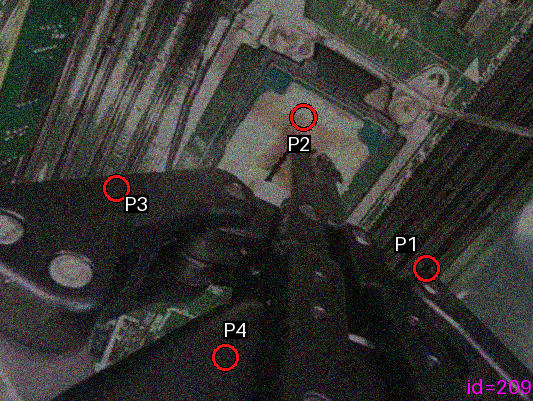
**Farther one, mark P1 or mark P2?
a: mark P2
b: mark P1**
b

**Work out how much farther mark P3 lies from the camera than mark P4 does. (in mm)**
20mm

